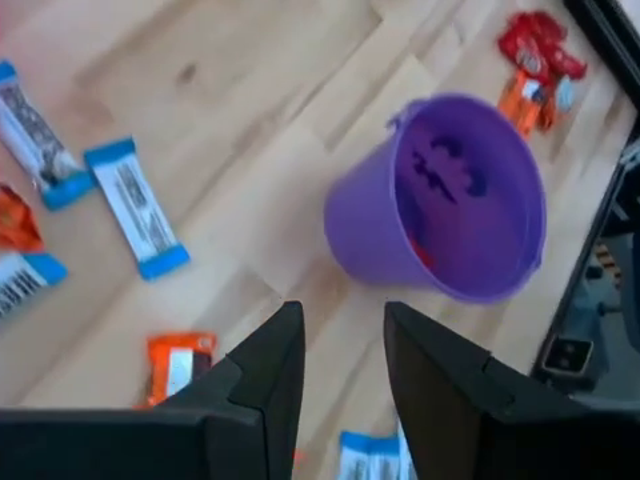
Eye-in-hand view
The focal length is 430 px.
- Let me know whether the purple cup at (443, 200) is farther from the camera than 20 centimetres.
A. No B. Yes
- B. Yes
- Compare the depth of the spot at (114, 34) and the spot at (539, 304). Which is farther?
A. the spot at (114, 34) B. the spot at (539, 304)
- B. the spot at (539, 304)
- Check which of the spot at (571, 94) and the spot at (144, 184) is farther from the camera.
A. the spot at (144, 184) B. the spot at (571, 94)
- B. the spot at (571, 94)
